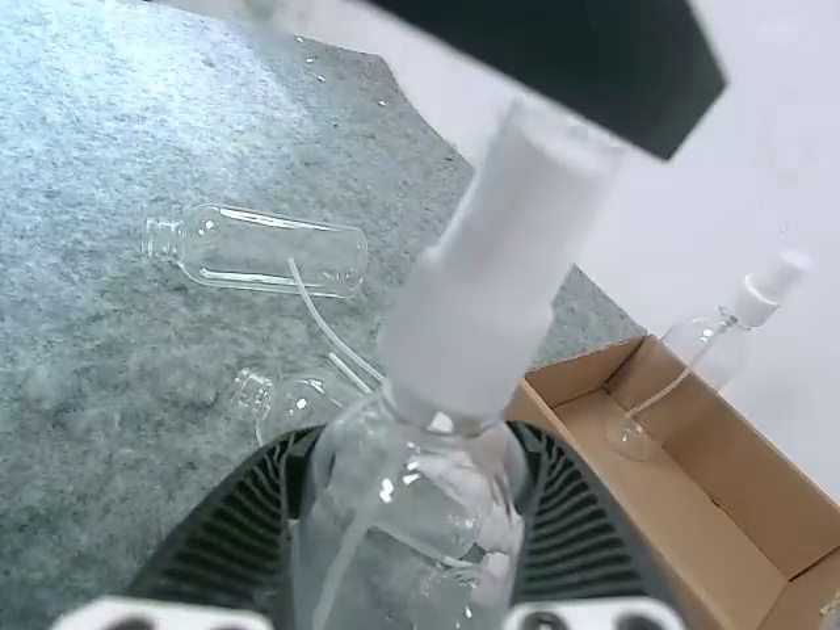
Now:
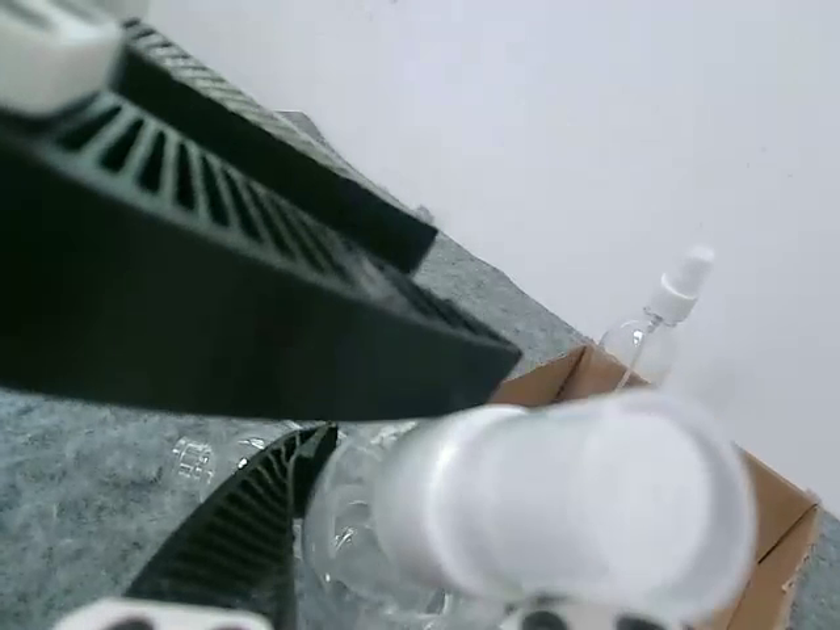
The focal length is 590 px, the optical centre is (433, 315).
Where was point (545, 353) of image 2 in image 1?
[598, 337]
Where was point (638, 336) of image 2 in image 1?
[707, 335]
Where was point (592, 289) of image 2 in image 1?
[655, 278]
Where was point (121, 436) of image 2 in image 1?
[183, 356]
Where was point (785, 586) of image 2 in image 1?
[824, 610]
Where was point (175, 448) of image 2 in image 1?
[237, 377]
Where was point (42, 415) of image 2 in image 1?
[110, 325]
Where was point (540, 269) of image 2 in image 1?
[602, 250]
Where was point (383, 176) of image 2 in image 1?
[454, 132]
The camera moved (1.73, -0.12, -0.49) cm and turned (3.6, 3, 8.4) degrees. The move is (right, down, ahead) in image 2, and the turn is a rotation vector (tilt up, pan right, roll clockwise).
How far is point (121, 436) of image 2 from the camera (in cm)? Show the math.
In image 1: (183, 356)
Lens distortion: small
With the camera's turn undone = (183, 356) rotated by (-3.6, -3, -8.4) degrees = (155, 434)
Disparity in x = 155 - 121 = 34 px
Pixels from centre = 155 - 433 = -278 px
Depth = (focal length * move right - pixels from centre * move ahead) / disparity = (590 * 1.73 - (-278) * (-0.49)) / 34 = (1020.7 - 136.22) / 34 = 884.48 / 34 = 26.0 cm
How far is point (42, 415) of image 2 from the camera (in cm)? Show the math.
In image 1: (110, 325)
Lens distortion: small
With the camera's turn undone = (110, 325) rotated by (-3.6, -3, -8.4) degrees = (75, 414)
Disparity in x = 75 - 42 = 33 px
Pixels from centre = 75 - 433 = -358 px
Depth = (focal length * move right - pixels from centre * move ahead) / disparity = (590 * 1.73 - (-358) * (-0.49)) / 33 = (1020.7 - 175.42) / 33 = 845.28 / 33 = 25.6 cm
